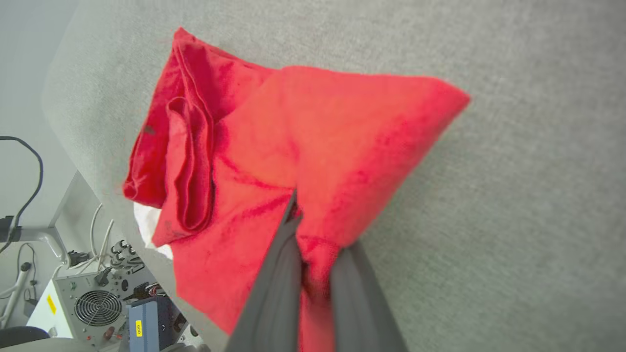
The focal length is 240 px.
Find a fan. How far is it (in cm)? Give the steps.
Position in the image: (98, 307)
Edge pixels: (98, 290), (98, 326)
Size in pixels = 326 - 290 = 36 px
Actual size ≈ 10.0 cm
Distance = focal length · actual size / size in pixels = 240 · 10.0 / 36 = 66.7 cm
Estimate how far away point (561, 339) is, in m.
0.104
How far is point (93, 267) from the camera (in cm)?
77.9
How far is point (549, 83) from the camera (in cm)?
12.0
